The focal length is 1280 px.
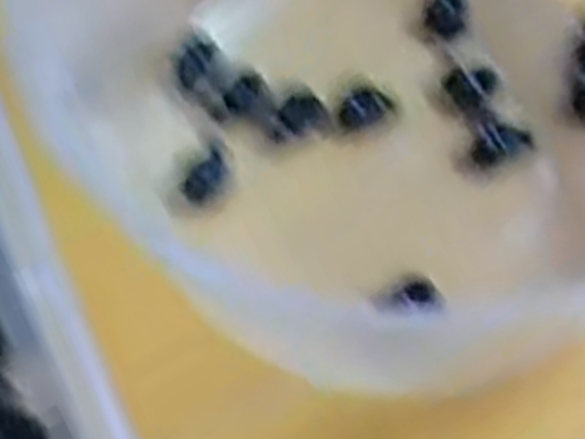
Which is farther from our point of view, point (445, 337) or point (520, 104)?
point (520, 104)

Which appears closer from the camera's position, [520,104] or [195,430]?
[195,430]

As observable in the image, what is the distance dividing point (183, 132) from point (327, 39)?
2.42 inches

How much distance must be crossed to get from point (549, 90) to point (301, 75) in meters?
0.088

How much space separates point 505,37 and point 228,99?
102 millimetres

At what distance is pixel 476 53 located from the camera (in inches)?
18.13

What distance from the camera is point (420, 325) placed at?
40.7 cm

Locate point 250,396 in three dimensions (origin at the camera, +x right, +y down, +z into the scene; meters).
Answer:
(-0.013, 0.054, 0.392)

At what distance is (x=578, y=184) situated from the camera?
0.444 m

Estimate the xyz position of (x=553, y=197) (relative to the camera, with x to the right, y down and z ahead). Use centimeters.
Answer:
(9.0, -0.8, 44.1)

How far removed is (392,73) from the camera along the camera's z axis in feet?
1.506

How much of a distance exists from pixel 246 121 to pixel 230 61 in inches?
1.01

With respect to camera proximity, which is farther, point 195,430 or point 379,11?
point 379,11

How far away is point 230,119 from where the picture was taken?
1.480 ft

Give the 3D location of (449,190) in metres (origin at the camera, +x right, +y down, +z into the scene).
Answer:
(0.053, -0.010, 0.436)

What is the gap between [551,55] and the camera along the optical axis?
46.0 centimetres

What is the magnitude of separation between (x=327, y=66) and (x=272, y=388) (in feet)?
0.408

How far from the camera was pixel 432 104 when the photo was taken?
0.455 meters

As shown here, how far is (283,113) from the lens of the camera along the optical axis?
44.5 cm

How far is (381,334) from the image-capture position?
0.409 metres

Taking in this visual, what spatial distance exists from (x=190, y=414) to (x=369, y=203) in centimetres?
10.0
